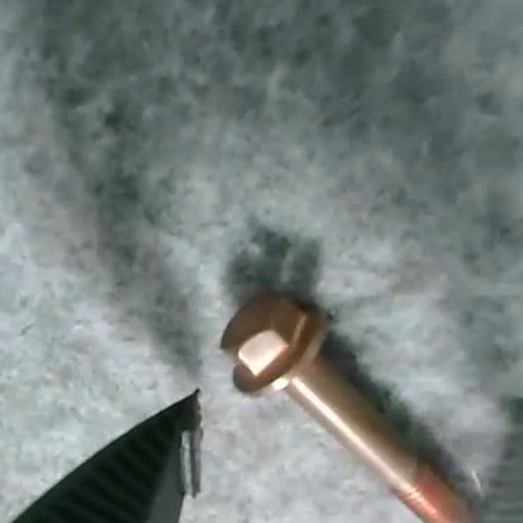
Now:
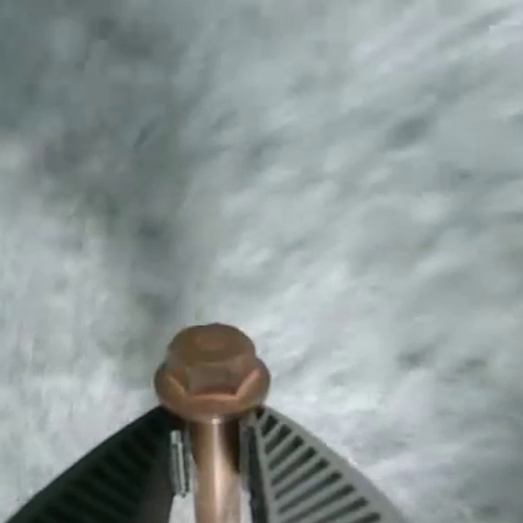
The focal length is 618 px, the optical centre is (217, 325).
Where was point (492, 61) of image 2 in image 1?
out of view
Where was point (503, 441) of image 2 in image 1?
out of view
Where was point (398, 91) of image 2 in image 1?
out of view
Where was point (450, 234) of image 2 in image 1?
out of view
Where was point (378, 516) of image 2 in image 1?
on the gripper
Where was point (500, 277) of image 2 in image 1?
out of view
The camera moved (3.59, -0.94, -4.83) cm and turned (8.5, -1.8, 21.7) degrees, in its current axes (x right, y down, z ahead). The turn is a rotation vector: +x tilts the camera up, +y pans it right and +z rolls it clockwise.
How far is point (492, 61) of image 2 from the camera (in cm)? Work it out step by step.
Same point in image 1: out of view, so can't triangulate
Depth ≈ 13.5 cm
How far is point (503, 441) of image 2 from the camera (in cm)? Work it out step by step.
Same point in image 1: out of view, so can't triangulate
Depth ≈ 16.9 cm
